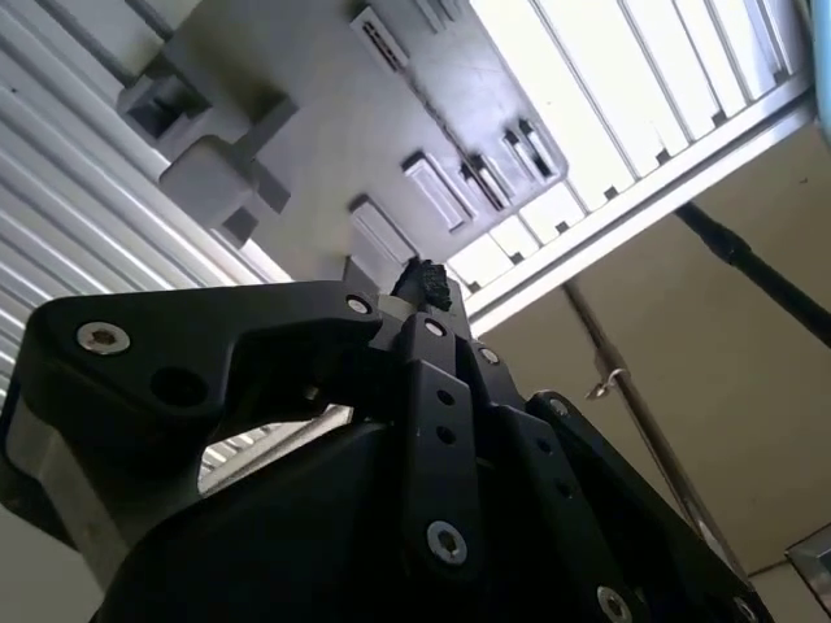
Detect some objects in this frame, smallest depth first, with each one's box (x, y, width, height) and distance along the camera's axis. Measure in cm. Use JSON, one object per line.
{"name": "gray plastic panel", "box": [167, 0, 399, 278], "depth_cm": 32.7}
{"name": "silver metal frame", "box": [465, 70, 350, 265], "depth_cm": 33.6}
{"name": "brown metal pole", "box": [564, 282, 185, 303], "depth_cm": 40.2}
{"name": "black pole", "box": [676, 202, 155, 146], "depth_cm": 63.8}

